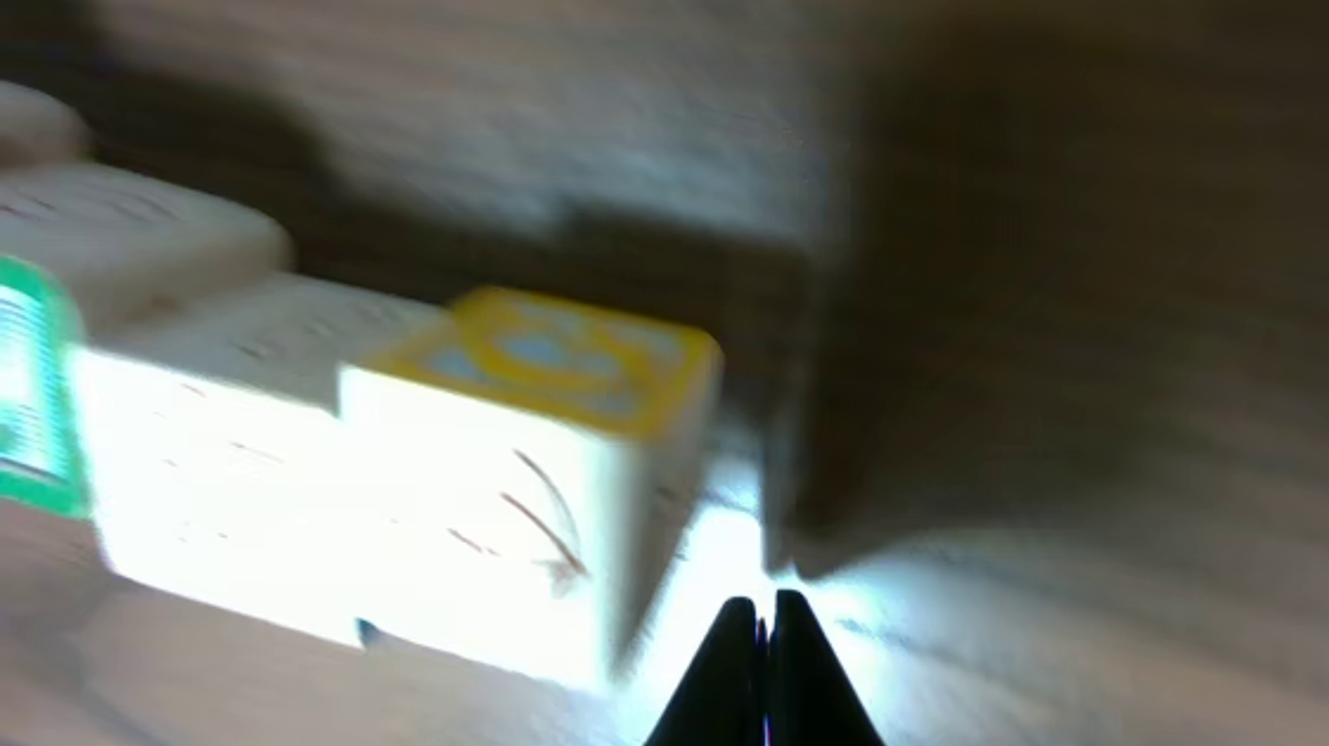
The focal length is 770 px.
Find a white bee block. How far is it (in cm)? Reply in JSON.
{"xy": [223, 486], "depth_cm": 7.8}
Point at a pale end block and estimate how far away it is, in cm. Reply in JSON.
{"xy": [43, 133], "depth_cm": 9.7}
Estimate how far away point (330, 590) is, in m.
0.08
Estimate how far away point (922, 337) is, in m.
0.09
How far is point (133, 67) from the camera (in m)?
0.10
